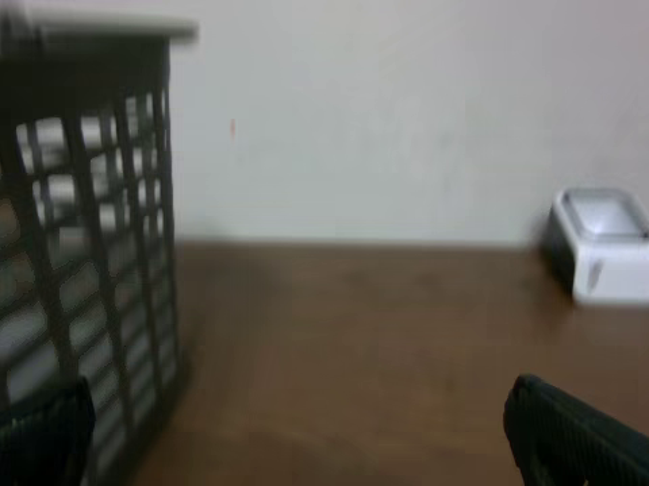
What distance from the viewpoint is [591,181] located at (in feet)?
1.845

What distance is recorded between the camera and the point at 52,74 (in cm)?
17.1

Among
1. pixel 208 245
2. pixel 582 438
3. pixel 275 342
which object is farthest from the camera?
pixel 208 245

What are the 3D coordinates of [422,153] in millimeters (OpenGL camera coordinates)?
(123, 114, -566)

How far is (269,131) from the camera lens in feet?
1.884

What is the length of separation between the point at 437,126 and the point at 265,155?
223 millimetres

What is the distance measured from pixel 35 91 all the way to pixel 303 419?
0.915ft

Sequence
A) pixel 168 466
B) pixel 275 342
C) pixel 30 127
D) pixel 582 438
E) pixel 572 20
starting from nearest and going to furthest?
pixel 582 438
pixel 30 127
pixel 168 466
pixel 275 342
pixel 572 20

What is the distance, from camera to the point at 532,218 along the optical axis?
23.15 inches

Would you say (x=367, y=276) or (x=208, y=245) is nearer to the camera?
(x=367, y=276)

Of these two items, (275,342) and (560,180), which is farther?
(560,180)

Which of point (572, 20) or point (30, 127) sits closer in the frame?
point (30, 127)

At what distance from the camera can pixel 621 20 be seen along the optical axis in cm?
48.9

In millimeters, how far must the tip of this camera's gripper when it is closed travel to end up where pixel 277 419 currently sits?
265

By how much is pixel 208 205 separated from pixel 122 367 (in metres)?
0.406

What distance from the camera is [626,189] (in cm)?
56.3

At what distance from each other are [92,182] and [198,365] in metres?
0.237

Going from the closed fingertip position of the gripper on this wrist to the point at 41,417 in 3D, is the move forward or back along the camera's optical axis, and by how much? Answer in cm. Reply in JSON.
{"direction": "back", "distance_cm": 1.8}

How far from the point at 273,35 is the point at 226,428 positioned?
17.11 inches

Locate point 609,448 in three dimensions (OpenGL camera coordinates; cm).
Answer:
(4.3, -3.1, -6.9)

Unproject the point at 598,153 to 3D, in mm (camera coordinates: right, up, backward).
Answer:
(328, 108, -547)

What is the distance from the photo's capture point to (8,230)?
16.1 centimetres

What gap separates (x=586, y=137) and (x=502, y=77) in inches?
4.97

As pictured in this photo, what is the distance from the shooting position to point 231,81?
1.807ft

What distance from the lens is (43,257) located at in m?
0.180

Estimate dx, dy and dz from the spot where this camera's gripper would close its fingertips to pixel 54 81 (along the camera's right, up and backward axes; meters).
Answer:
(-0.104, 0.101, -0.078)

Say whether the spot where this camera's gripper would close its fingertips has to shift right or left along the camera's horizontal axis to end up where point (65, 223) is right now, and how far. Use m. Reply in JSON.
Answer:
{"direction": "left", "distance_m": 0.110}
